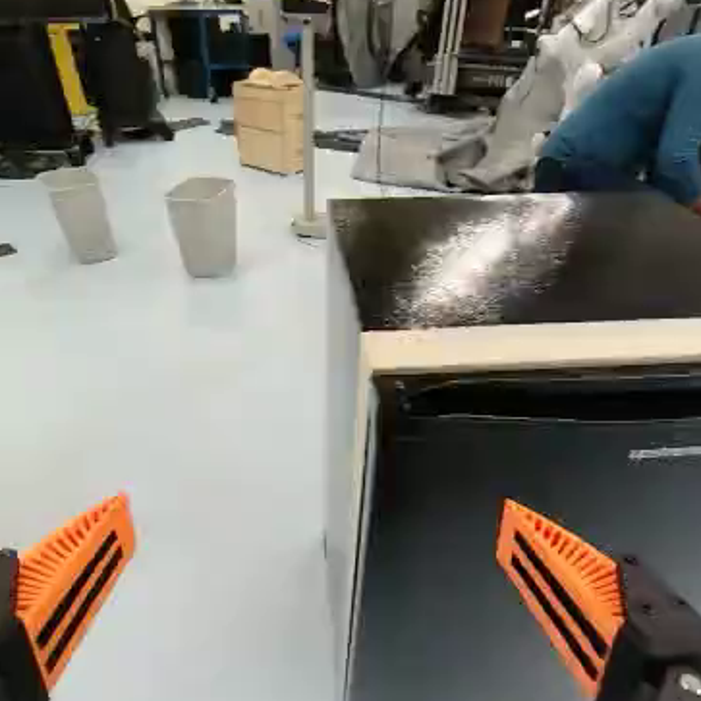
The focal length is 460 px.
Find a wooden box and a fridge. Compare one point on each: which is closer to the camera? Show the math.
Wooden box: pixel (267, 122), depth ~ 315.9 cm
Fridge: pixel (458, 562), depth ~ 44.3 cm
Comparison: 44.3 < 315.9
Closer to the camera: fridge
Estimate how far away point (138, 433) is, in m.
1.382
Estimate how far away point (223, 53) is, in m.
5.789
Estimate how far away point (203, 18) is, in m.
5.371
